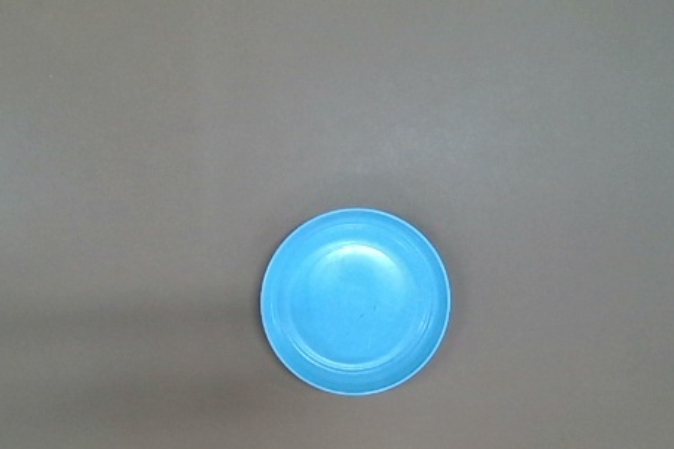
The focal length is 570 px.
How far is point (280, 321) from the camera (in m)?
0.609
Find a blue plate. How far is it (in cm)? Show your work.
Location: (356, 287)
Edge pixels: (261, 302), (449, 302)
Size in pixels = 449 - 261 = 188 px
True size ≈ 19.7 cm
Depth = focal length * true size / size in pixels = 570 * 19.7 / 188 = 59.7 cm
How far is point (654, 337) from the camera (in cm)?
62.0
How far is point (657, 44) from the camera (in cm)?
57.0
